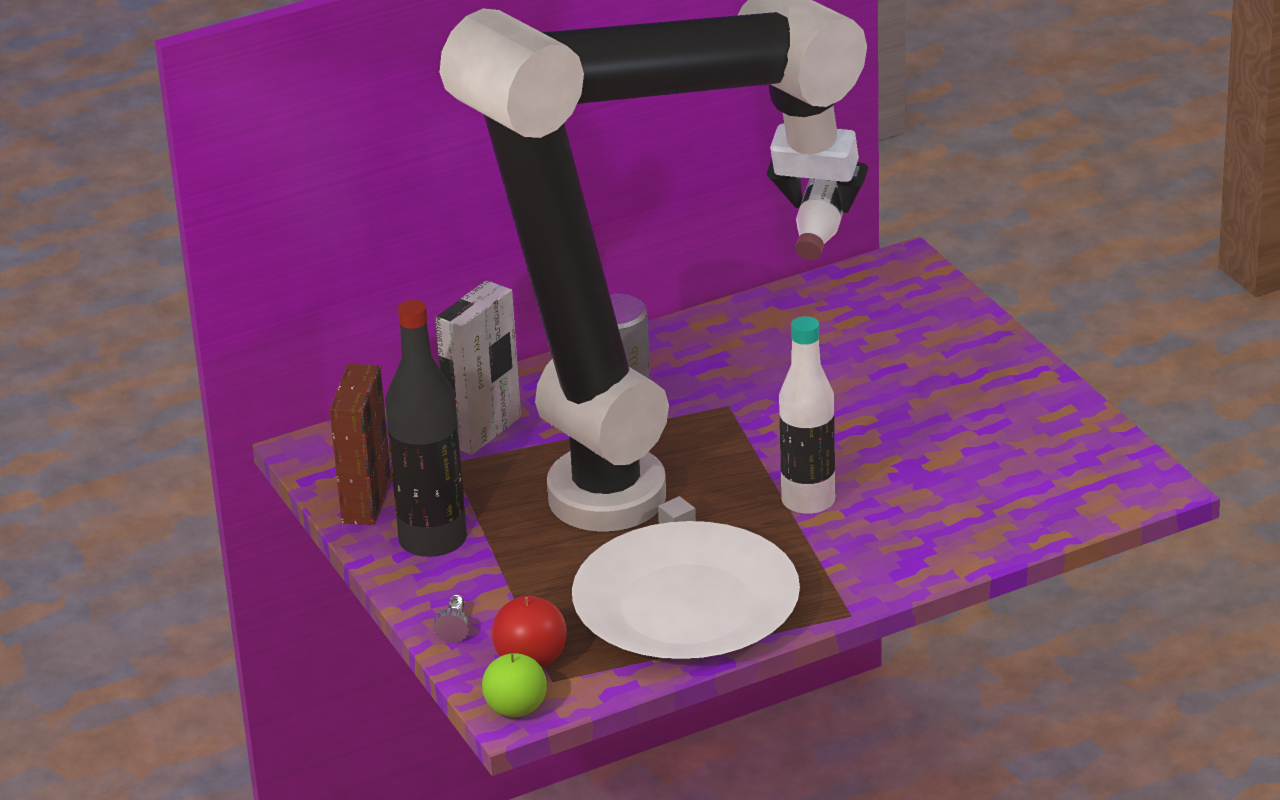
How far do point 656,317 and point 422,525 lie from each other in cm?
66.6

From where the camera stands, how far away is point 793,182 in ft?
13.41

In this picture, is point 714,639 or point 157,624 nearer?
point 714,639

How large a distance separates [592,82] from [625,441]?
0.45 m

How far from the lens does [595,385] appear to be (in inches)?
155.25

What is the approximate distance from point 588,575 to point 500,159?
47.9cm

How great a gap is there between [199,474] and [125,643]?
41.6 centimetres

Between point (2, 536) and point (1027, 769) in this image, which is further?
point (2, 536)

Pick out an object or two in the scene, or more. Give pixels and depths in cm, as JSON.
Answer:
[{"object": "bolt", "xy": [452, 621], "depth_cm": 386.2}]

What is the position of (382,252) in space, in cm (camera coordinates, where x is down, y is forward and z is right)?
(-17.4, 430.9, -30.4)

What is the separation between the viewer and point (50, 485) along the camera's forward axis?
216.14 inches

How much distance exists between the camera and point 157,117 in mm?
6413

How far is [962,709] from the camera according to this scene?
4959 mm

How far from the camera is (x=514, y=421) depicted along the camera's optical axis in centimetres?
421.9

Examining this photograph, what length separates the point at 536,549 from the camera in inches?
157.91

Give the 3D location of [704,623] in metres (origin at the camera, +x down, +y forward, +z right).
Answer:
(0.238, 3.881, 0.069)

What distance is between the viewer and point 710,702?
4.93m
